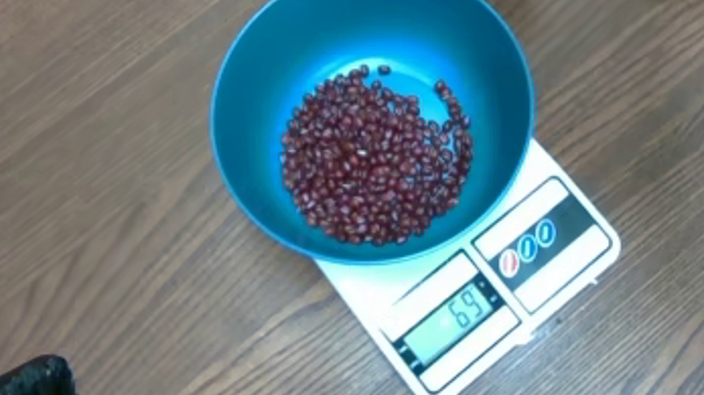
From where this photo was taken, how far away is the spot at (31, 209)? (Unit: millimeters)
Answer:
461 mm
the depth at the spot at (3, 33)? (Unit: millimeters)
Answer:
505 mm
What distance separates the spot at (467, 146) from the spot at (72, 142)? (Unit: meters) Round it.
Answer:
0.28 m
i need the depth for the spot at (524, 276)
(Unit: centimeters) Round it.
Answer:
39 cm
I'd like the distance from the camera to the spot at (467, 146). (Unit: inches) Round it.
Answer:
15 in
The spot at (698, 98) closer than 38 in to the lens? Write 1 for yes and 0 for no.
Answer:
1
